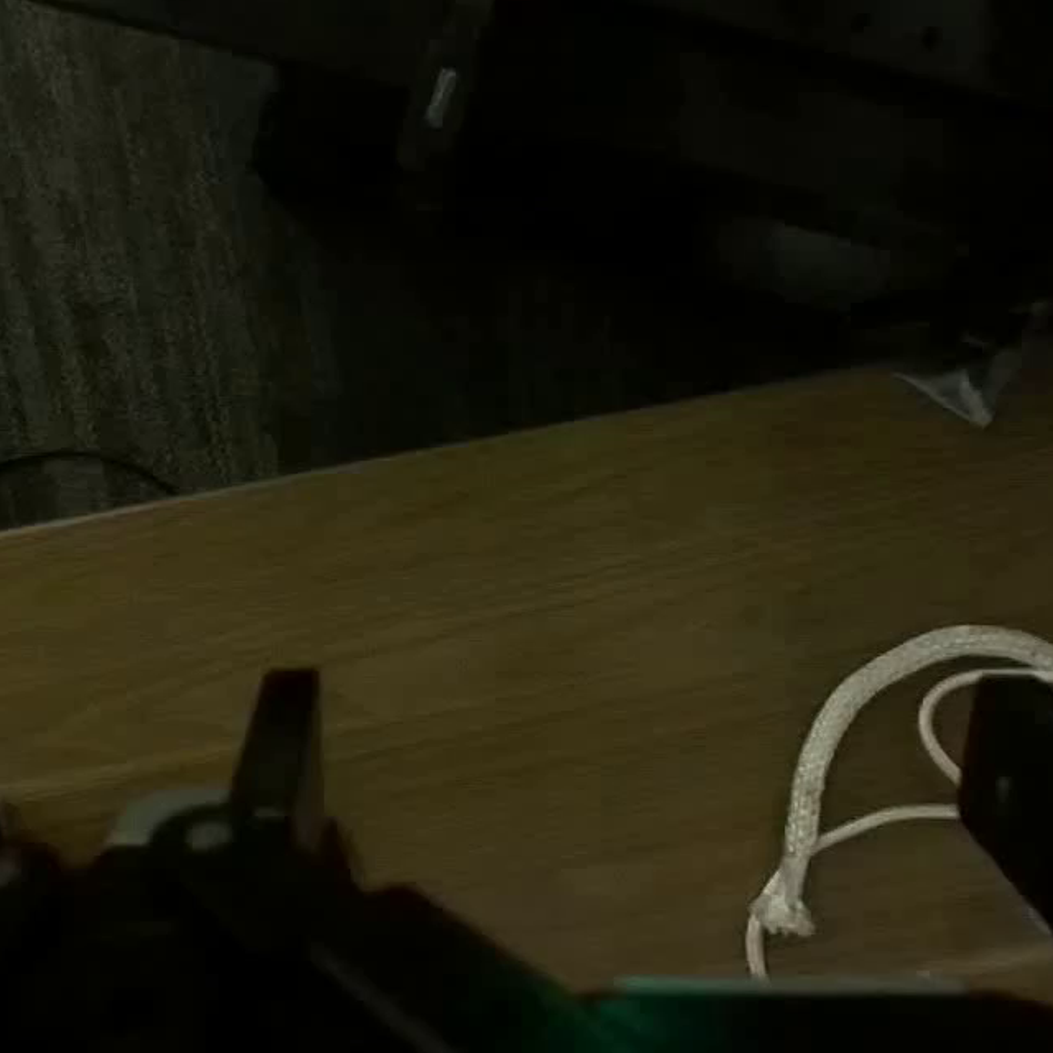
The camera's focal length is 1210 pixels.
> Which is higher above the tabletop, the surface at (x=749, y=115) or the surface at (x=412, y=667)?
The surface at (x=749, y=115)
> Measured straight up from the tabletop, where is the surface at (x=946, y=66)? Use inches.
4.2 inches
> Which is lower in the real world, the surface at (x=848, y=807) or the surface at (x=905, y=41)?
The surface at (x=848, y=807)
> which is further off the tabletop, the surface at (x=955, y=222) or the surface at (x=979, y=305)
The surface at (x=955, y=222)
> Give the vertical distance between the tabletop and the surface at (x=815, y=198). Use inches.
3.8 inches
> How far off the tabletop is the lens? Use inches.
21.8 inches
